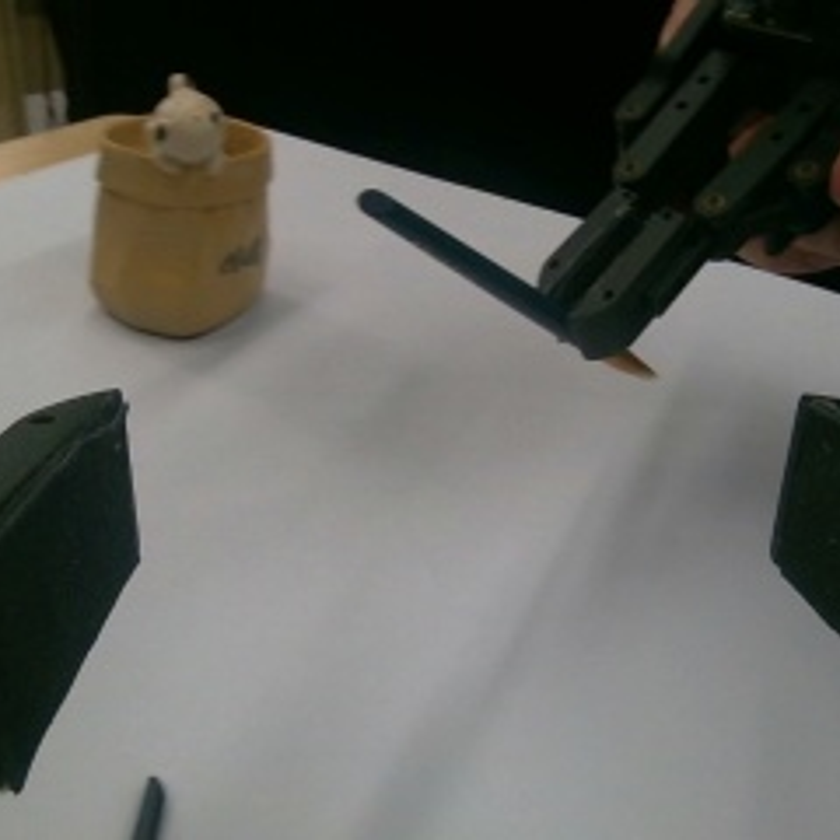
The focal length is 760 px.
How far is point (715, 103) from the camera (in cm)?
21.3
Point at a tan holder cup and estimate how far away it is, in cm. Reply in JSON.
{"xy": [180, 257], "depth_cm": 31.5}
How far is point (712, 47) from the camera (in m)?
0.214
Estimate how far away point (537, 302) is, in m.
0.200
